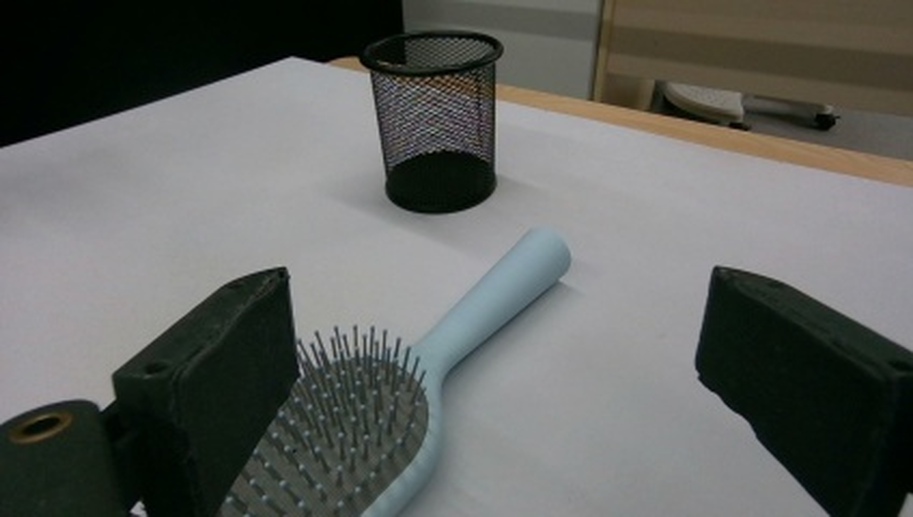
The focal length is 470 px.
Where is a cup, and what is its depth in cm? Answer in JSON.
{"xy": [431, 149], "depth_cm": 29.6}
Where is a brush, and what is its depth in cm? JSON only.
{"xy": [343, 457], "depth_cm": 16.3}
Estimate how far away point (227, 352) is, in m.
0.070
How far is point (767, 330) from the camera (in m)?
0.079
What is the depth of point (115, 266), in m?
0.293
